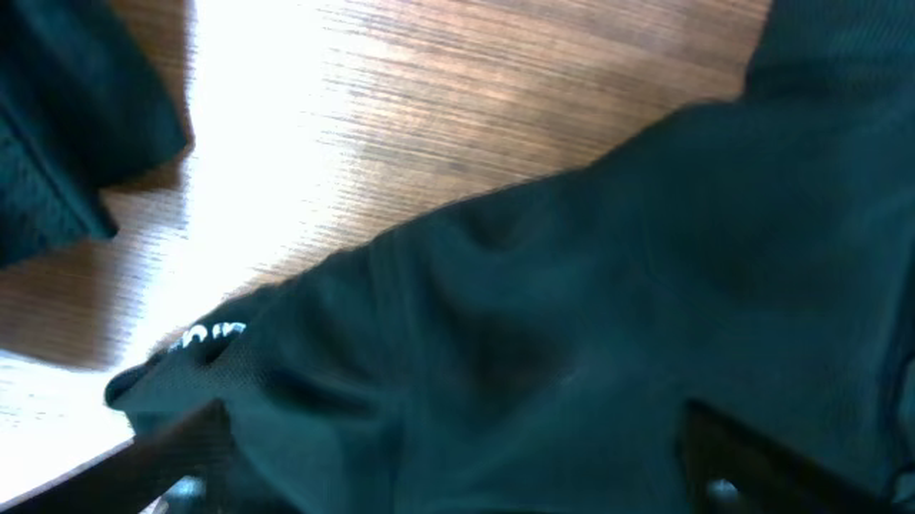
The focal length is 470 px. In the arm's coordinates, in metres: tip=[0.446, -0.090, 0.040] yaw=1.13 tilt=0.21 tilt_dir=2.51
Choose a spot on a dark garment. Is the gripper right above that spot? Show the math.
Dark garment: pixel (459, 376)
Going straight down, the gripper lands at: (449, 339)
Error right in the picture ~ 0.003 m
Error up in the picture ~ -0.012 m
Picture right, in the arm's axes = (cos(yaw), sin(yaw)) = (cos(1.13), sin(1.13)) = (0.427, 0.904)
Picture up, in the arm's axes = (-sin(yaw), cos(yaw)) = (-0.904, 0.427)
Move = error right * picture right + error up * picture up = 0.003 * (0.427, 0.904) + (-0.012) * (-0.904, 0.427) = (0.012, -0.002) m
New position = tip + move = (0.446, -0.090) + (0.012, -0.002) = (0.458, -0.092) m
Distance to move = sqrt(0.012**2 + (-0.002)**2) = 0.012 m
Lined up (within 0.02 m)? 0.012 < 0.02, so yes
